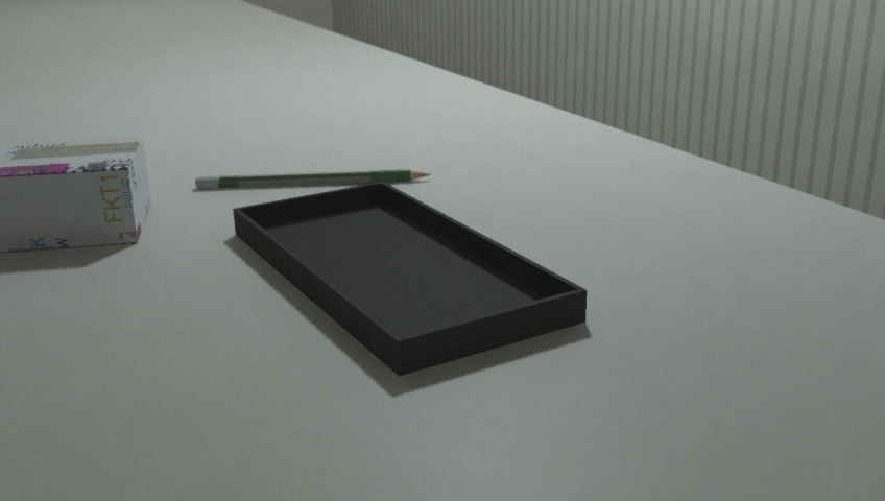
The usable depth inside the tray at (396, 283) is 1.2 centimeters.
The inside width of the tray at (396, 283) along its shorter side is 8.0 centimeters.
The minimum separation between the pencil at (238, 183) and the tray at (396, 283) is 4.1 centimeters.
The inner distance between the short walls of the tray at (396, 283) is 17.2 centimeters.
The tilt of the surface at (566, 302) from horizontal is 89°.
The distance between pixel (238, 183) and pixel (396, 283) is 18.1 centimeters.
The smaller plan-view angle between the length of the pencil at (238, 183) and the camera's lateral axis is 4°.
